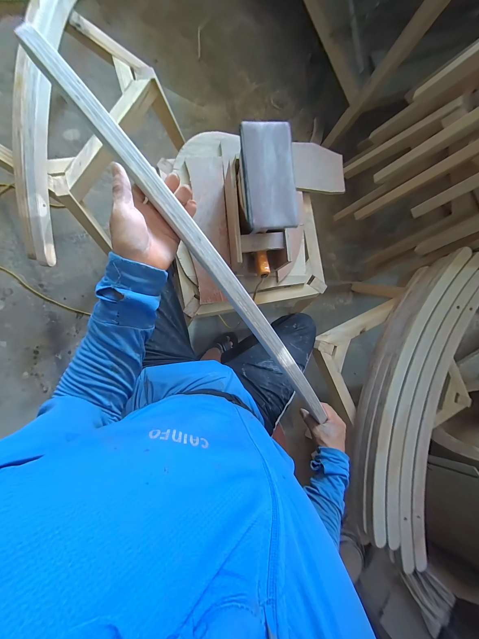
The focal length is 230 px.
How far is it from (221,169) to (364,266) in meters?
0.819

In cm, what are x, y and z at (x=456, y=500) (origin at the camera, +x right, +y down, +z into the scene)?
(84.1, 69.8, 88.7)

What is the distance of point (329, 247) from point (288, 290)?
563 millimetres

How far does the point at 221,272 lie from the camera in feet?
1.075

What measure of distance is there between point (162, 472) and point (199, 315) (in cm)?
50.2

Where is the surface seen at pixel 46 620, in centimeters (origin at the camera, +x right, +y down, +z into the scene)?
(-8.6, 13.4, 10.2)

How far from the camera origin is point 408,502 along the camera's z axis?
2.205 feet

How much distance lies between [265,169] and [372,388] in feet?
2.185

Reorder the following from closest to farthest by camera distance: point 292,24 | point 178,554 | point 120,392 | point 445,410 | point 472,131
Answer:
point 178,554 → point 120,392 → point 472,131 → point 445,410 → point 292,24

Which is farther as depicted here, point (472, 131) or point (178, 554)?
point (472, 131)

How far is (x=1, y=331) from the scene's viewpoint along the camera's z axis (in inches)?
35.32

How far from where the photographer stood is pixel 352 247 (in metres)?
1.150

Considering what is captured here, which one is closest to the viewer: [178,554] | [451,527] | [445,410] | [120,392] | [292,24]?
[178,554]

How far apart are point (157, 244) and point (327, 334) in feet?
2.028

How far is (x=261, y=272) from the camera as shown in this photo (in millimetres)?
588

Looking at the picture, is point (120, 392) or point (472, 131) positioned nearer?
point (120, 392)

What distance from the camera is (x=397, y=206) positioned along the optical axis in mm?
1002

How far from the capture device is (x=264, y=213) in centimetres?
47.9

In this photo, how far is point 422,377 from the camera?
2.190 ft

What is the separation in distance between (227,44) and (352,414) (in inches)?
69.10

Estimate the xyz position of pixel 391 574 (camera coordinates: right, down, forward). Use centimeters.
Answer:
(61.0, 102.5, 92.1)

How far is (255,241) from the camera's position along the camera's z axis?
0.573 meters

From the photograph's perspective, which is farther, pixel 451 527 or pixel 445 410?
pixel 451 527
